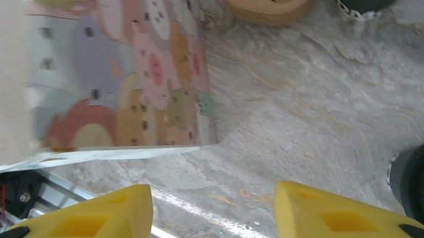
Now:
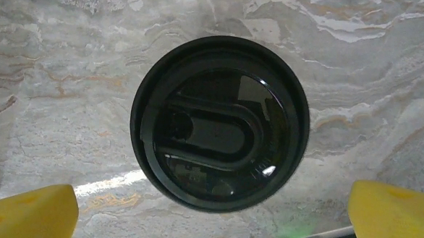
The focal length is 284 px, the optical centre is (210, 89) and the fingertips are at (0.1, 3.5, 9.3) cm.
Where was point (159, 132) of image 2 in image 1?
out of view
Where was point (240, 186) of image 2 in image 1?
out of view
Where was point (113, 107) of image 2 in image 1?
[326, 142]
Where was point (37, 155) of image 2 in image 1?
[251, 142]
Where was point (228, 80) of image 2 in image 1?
out of view
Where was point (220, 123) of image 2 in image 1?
out of view
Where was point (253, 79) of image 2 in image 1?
out of view
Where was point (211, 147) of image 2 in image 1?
out of view
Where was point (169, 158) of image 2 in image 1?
out of view
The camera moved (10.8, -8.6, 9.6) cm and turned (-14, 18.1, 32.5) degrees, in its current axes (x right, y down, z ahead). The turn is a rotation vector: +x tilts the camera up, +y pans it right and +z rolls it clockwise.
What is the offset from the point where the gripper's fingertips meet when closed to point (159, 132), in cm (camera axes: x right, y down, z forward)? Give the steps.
Same point in image 1: out of view, so can't triangulate
Depth ≈ 12.4 cm
Right of the camera = (x − centre x) × depth / focal length = (159 − 210) × 12.4 / 284 = -2.2 cm
Down from the camera = (y − centre y) × depth / focal length = (132 − 89) × 12.4 / 284 = 1.9 cm
From the fingertips = (right, down, depth) − fingertips = (-2.2, 1.9, 12.4) − (0.1, 3.5, 9.3) = (-2.3, -1.6, 3.1) cm
Would closing now pinch that exact spot? no
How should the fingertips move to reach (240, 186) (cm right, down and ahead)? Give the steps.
Same point in image 1: out of view, so can't triangulate
Depth ≈ 13.2 cm
Right of the camera = (x − centre x) × depth / focal length = (240 − 210) × 13.2 / 284 = 1.4 cm
Down from the camera = (y − centre y) × depth / focal length = (186 − 89) × 13.2 / 284 = 4.5 cm
From the fingertips = (right, down, depth) − fingertips = (1.4, 4.5, 13.2) − (0.1, 3.5, 9.3) = (1.3, 1.0, 3.9) cm
Would closing now pinch that exact spot? no
